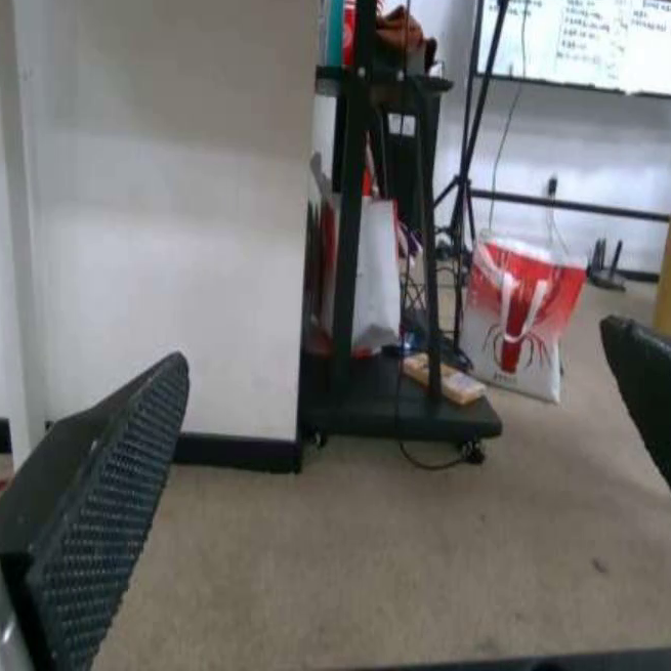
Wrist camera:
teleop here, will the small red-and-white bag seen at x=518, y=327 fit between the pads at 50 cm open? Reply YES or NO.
YES
